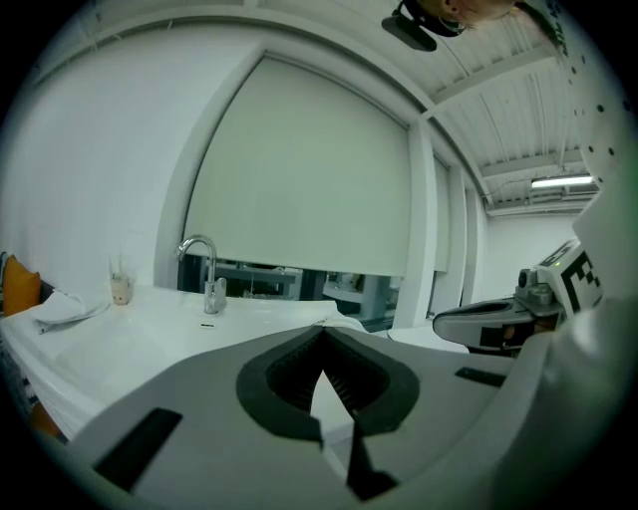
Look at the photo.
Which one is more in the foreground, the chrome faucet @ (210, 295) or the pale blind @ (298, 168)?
The chrome faucet
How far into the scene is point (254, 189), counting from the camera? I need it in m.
0.600 meters
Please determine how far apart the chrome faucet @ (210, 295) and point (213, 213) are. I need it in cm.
35.7 centimeters
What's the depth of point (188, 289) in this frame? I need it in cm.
60.3 centimeters
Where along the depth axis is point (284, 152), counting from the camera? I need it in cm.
63.7 centimeters
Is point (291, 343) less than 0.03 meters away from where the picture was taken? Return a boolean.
False
